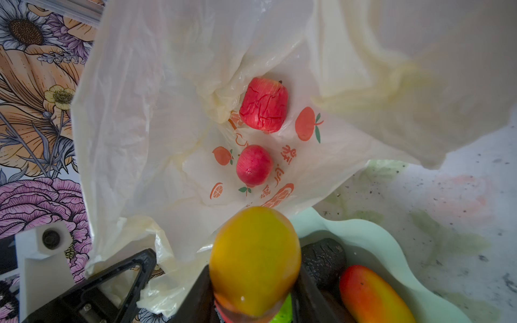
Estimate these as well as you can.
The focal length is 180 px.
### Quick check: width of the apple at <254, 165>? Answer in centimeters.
5.3 centimeters

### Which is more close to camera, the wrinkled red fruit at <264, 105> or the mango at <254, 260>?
The mango

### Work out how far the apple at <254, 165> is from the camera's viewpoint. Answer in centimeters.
27.2 centimeters

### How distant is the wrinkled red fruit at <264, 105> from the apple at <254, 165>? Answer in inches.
3.2 inches

